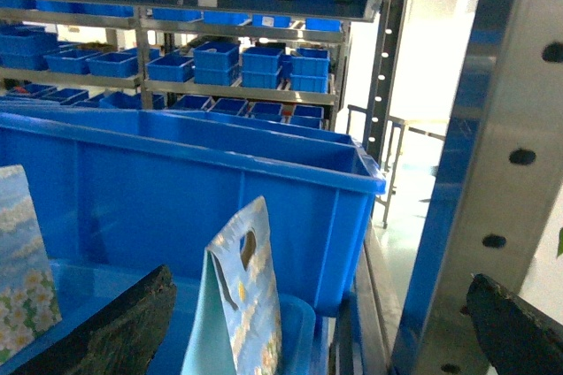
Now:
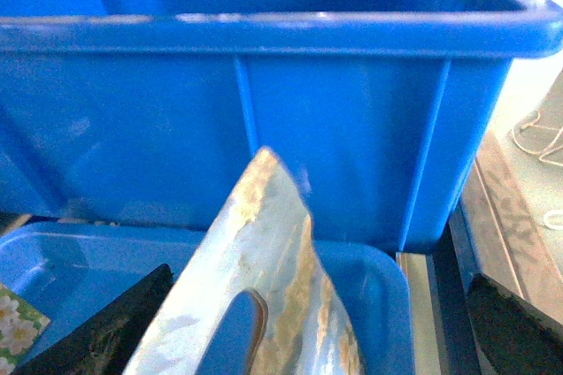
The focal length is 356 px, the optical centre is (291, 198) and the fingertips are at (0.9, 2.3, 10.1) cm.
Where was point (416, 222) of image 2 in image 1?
[324, 286]
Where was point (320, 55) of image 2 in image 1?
[282, 178]
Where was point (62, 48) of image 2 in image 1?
[143, 149]
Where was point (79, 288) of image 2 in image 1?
[78, 310]
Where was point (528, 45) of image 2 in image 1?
[370, 188]
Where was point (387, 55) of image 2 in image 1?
[311, 183]
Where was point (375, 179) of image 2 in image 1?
[303, 255]
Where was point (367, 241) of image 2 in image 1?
[295, 297]
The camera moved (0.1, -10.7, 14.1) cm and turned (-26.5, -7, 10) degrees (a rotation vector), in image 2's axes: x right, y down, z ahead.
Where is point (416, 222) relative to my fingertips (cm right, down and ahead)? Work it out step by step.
Match in image 1: (324, 286)
Lens distortion: small
With the camera's turn undone = (324, 286) rotated by (26.5, 7, -10) degrees = (370, 108)
Shift in y = 108 - 222 = -114 px
Pixels from centre = 108 - 198 = -90 px
Depth = (focal length * move down - pixels from centre * move ahead) / shift = (356 * (-10.7) - (-90) * 14.1) / (-114) = (-3809.2 - (-1269)) / (-114) = -2540.2 / (-114) = 22.3 cm
Right of the camera = (x - centre x) * depth / focal length = (416 - 291) * 22.3 / 356 = 7.8 cm
Down from the camera = (y - centre y) * depth / focal length = (222 - 198) * 22.3 / 356 = 1.5 cm
Offset = (right, down, depth) - fingertips = (7.8, 1.5, 22.3) - (0.9, 2.3, 10.1) = (6.9, -0.8, 12.2) cm
Between the fingers? no
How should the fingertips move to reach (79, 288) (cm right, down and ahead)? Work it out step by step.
Match in image 1: (78, 310)
Lens distortion: small
With the camera's turn undone = (78, 310) rotated by (26.5, 7, -10) degrees = (149, 168)
Shift in y = 168 - 288 = -120 px
Pixels from centre = 168 - 198 = -30 px
Depth = (focal length * move down - pixels from centre * move ahead) / shift = (356 * (-10.7) - (-30) * 14.1) / (-120) = (-3809.2 - (-423)) / (-120) = -3386.2 / (-120) = 28.2 cm
Right of the camera ≈ -17.0 cm
Down from the camera ≈ 7.3 cm
Offset = (right, down, depth) - fingertips = (-17.0, 7.3, 28.2) - (0.9, 2.3, 10.1) = (-17.9, 5.0, 18.1) cm
Between the fingers? no
